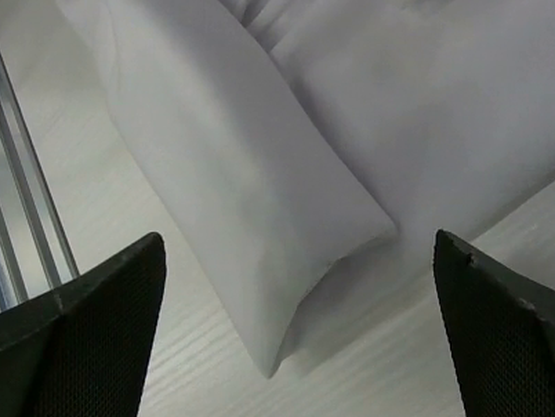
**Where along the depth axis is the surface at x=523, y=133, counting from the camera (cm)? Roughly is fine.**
17 cm

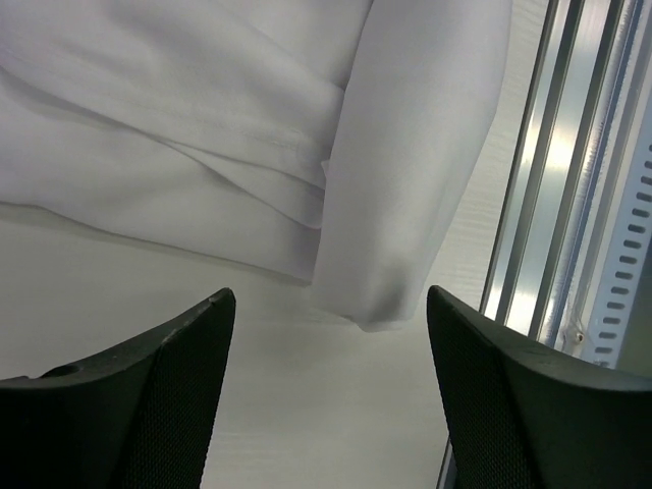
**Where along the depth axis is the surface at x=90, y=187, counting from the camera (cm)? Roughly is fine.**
17 cm

